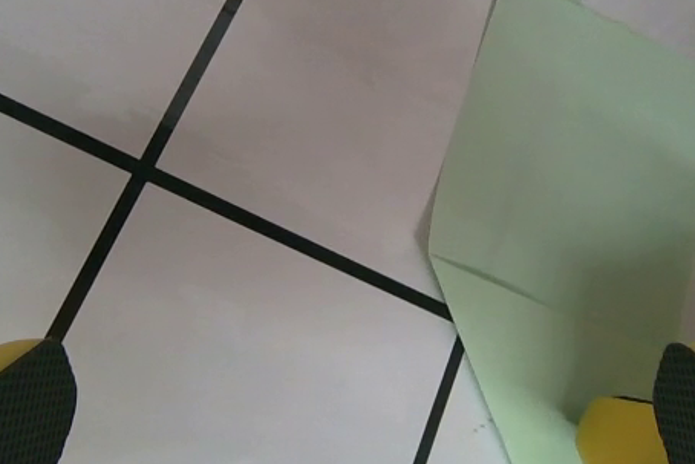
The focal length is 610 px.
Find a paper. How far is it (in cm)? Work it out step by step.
Position in the image: (590, 190)
Opposite edges: (505, 452), (620, 23)
Size in pixels = sqrt((620 - 505)^2 + (452 - 23)^2) = 444 px
Real size ≈ 14.7 cm
Distance = focal length * real size / size in pixels = 610 * 14.7 / 444 = 20.2 cm
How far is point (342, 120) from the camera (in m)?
0.171
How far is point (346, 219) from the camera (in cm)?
16.7
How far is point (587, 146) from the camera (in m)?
0.200
